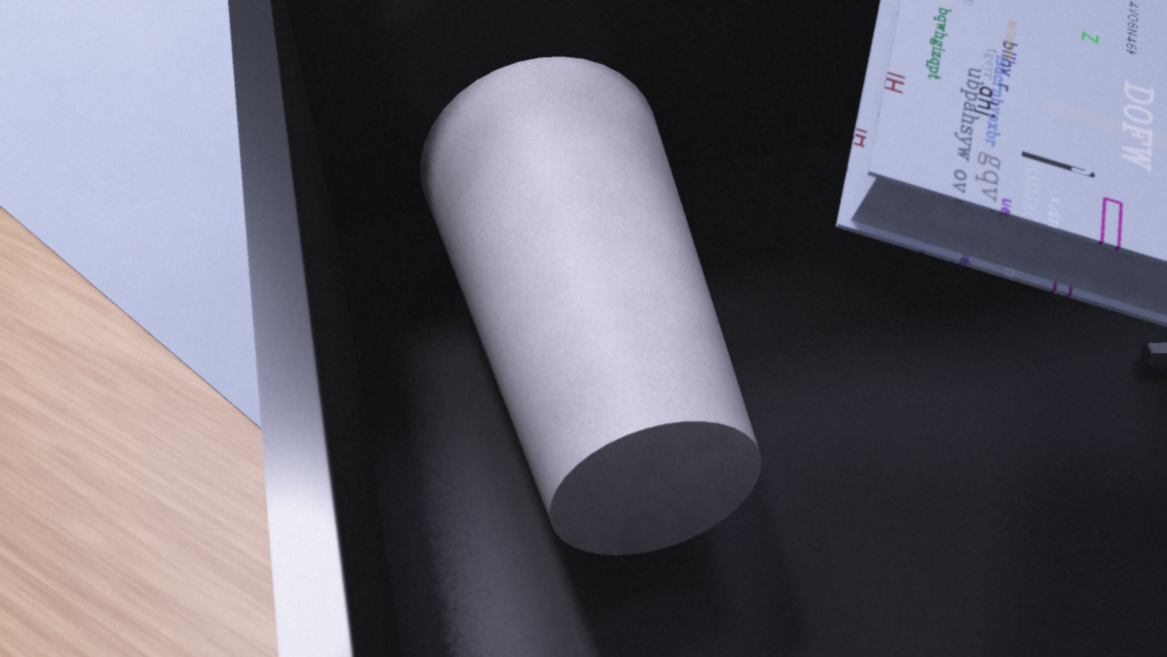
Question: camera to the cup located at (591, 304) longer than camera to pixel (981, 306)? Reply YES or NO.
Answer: NO

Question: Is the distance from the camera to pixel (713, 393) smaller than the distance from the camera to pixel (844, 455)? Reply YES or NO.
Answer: YES

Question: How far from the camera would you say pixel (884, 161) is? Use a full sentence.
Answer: Measured from the camera, pixel (884, 161) is 18.6 cm away.

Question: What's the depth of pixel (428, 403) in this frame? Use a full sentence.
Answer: Relative to the camera, pixel (428, 403) sits at a depth of 30.3 cm.

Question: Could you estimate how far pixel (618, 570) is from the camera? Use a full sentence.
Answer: The depth of pixel (618, 570) is 26.9 cm.

